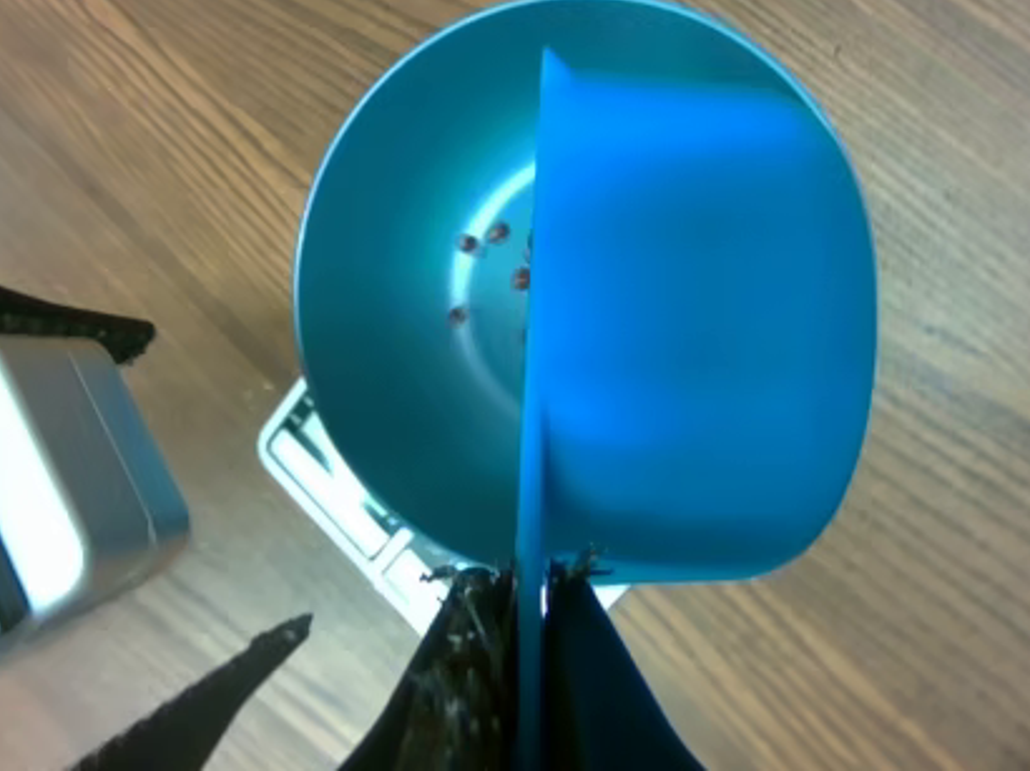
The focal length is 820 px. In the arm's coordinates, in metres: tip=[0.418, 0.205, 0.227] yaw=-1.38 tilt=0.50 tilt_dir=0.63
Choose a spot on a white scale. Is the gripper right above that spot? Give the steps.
White scale: pixel (395, 556)
Where the gripper would land: (678, 418)
Offset right in the picture ≈ -0.112 m
Offset up in the picture ≈ -0.058 m
Picture right, in the arm's axes = (cos(yaw), sin(yaw)) = (cos(-1.38), sin(-1.38)) = (0.190, -0.982)
Picture up, in the arm's axes = (-sin(yaw), cos(yaw)) = (0.982, 0.190)
Move = offset right × picture right + offset up × picture up = -0.112 × (0.190, -0.982) + (-0.058) × (0.982, 0.190) = (-0.078, 0.099) m
New position = tip + move = (0.418, 0.205) + (-0.078, 0.099) = (0.340, 0.304) m
Length of the move = √((-0.078)² + 0.099²) = 0.126 m
Lined up (within 0.02 m)? 0.126 ≥ 0.02, so no
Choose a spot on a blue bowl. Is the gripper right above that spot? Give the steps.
Blue bowl: pixel (408, 297)
Where the gripper would land: (678, 418)
Offset right in the picture ≈ -0.091 m
Offset up in the picture ≈ 0.045 m
Picture right, in the arm's axes = (cos(yaw), sin(yaw)) = (cos(-1.38), sin(-1.38)) = (0.190, -0.982)
Picture up, in the arm's axes = (-sin(yaw), cos(yaw)) = (0.982, 0.190)
Move = offset right × picture right + offset up × picture up = -0.091 × (0.190, -0.982) + 0.045 × (0.982, 0.190) = (0.027, 0.098) m
New position = tip + move = (0.418, 0.205) + (0.027, 0.098) = (0.445, 0.303) m
Length of the move = √(0.027² + 0.098²) = 0.102 m
Lined up (within 0.02 m)? 0.102 ≥ 0.02, so no
